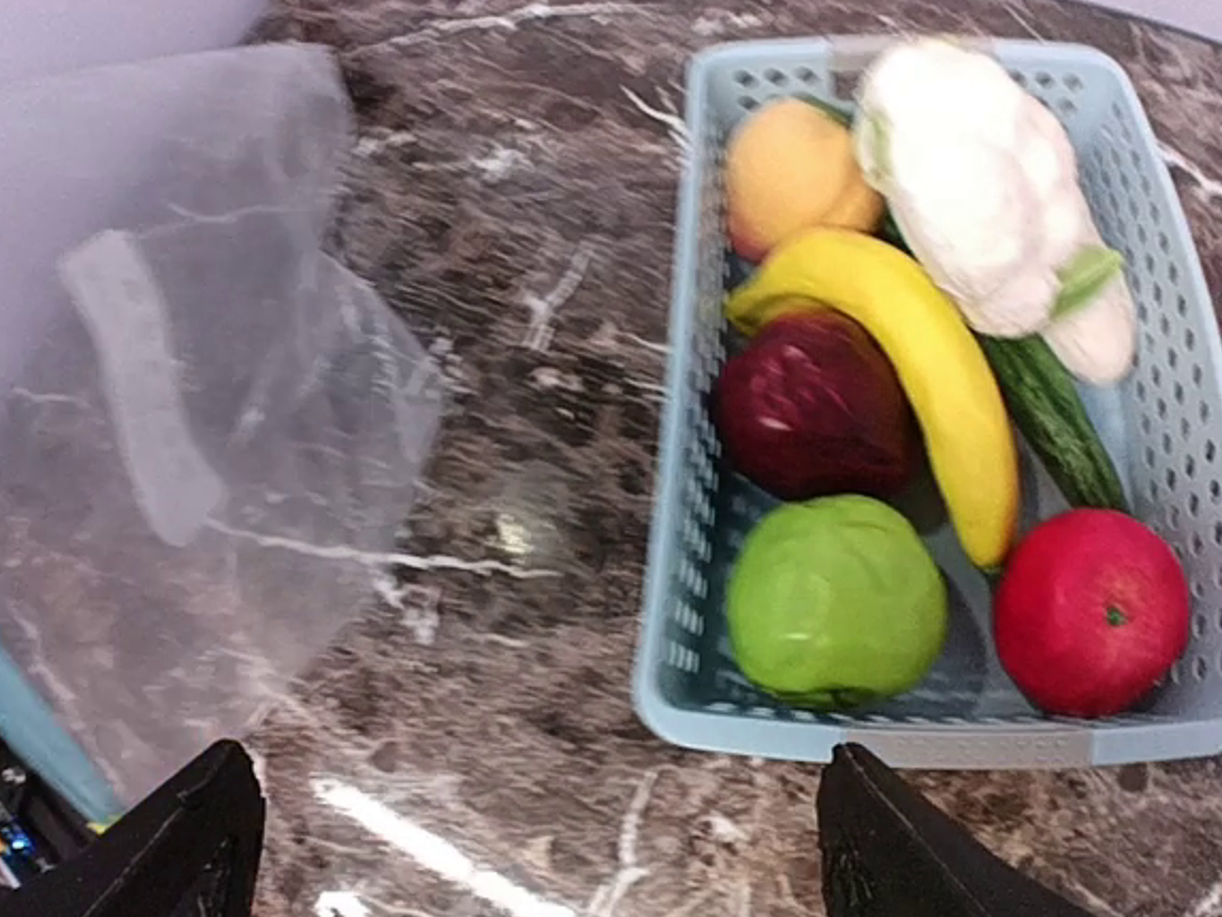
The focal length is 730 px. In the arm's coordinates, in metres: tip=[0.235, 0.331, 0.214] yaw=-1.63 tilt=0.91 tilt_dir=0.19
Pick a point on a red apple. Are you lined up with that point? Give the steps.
Red apple: at (1090, 606)
Spot straight below the gripper: (696, 749)
Error right in the image ≈ 0.143 m
Error up in the image ≈ 0.028 m
Image right, in the arm's axes = (cos(yaw), sin(yaw)) = (cos(-1.63), sin(-1.63)) = (-0.059, -0.998)
Image up, in the arm's axes = (-sin(yaw), cos(yaw)) = (0.998, -0.059)
Move = error right × image right + error up × image up = 0.143 × (-0.059, -0.998) + 0.028 × (0.998, -0.059) = (0.020, -0.144) m
Goal = tip + move = (0.235, 0.331) + (0.020, -0.144) = (0.255, 0.187) m
Length of the move = √(0.020² + (-0.144)²) = 0.145 m
Lined up (within 0.02 m)? 0.145 ≥ 0.02, so no
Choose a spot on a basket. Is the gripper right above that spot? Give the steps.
Basket: at (1165, 421)
Spot straight below the gripper: (696, 749)
Error right in the image ≈ 0.208 m
Error up in the image ≈ 0.095 m
Image right, in the arm's axes = (cos(yaw), sin(yaw)) = (cos(-1.63), sin(-1.63)) = (-0.059, -0.998)
Image up, in the arm's axes = (-sin(yaw), cos(yaw)) = (0.998, -0.059)
Move = error right × image right + error up × image up = 0.208 × (-0.059, -0.998) + 0.095 × (0.998, -0.059) = (0.083, -0.213) m
Goal = tip + move = (0.235, 0.331) + (0.083, -0.213) = (0.318, 0.118) m
Length of the move = √(0.083² + (-0.213)²) = 0.229 m
Lined up (within 0.02 m)? 0.229 ≥ 0.02, so no
